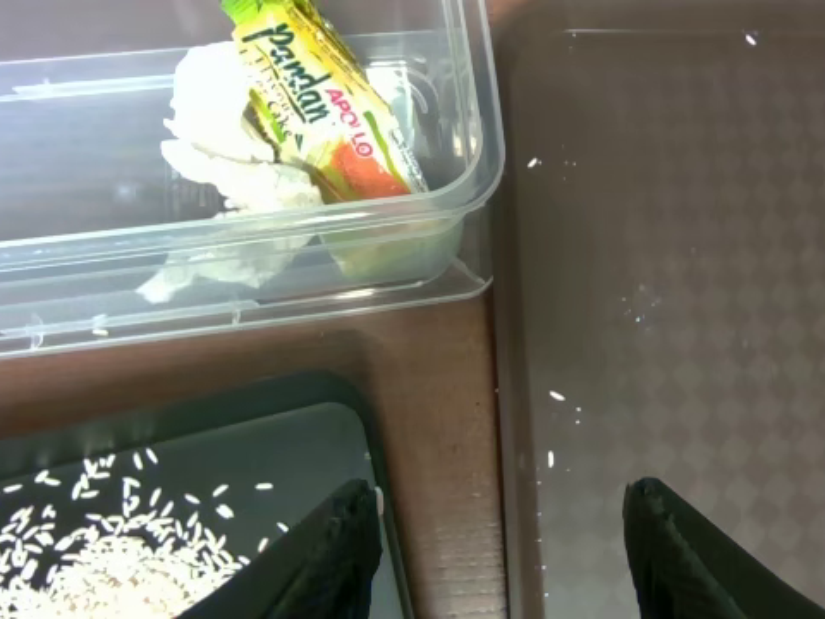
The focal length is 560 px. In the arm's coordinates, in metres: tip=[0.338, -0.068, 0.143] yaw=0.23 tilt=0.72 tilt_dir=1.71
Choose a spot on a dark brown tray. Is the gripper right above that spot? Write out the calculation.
Dark brown tray: at (770, 239)
Going straight down, the gripper lands at: (465, 479)
Offset right in the picture ≈ 0.148 m
Offset up in the picture ≈ 0.113 m
Picture right, in the arm's axes = (cos(yaw), sin(yaw)) = (cos(0.23), sin(0.23)) = (0.974, 0.228)
Picture up, in the arm's axes = (-sin(yaw), cos(yaw)) = (-0.228, 0.974)
Move = offset right × picture right + offset up × picture up = 0.148 × (0.974, 0.228) + 0.113 × (-0.228, 0.974) = (0.118, 0.144) m
Target = tip + move = (0.338, -0.068) + (0.118, 0.144) = (0.456, 0.076) m
Length of the move = √(0.118² + 0.144²) = 0.186 m
Lined up (within 0.02 m)? 0.186 ≥ 0.02, so no
